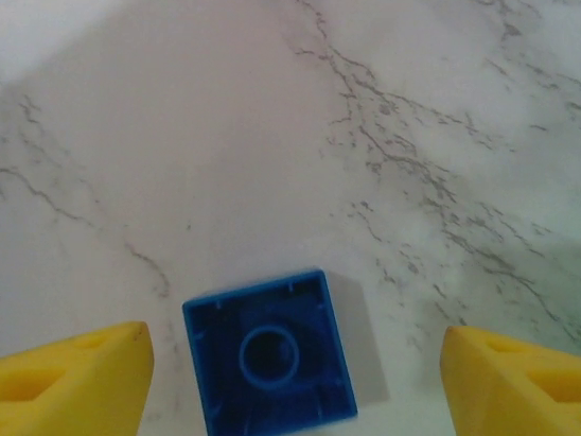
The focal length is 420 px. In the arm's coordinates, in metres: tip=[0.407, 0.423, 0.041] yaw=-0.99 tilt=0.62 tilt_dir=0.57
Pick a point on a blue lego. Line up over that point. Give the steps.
Blue lego: pixel (271, 375)
Spot straight below the gripper: (297, 346)
Error right in the image ≈ -0.005 m
Error up in the image ≈ -0.006 m
Image right, in the arm's axes = (cos(yaw), sin(yaw)) = (cos(-0.99), sin(-0.99)) = (0.549, -0.836)
Image up, in the arm's axes = (-sin(yaw), cos(yaw)) = (0.836, 0.549)
Move = error right · image right + error up · image up = -0.005 · (0.549, -0.836) + (-0.006) · (0.836, 0.549) = (-0.008, 0.001) m
Target = tip + move = (0.407, 0.423) + (-0.008, 0.001) = (0.399, 0.424) m
Length of the move = √((-0.008)² + 0.001²) = 0.008 m
Lined up before the move (within 0.02 m)? 0.008 < 0.02, so yes
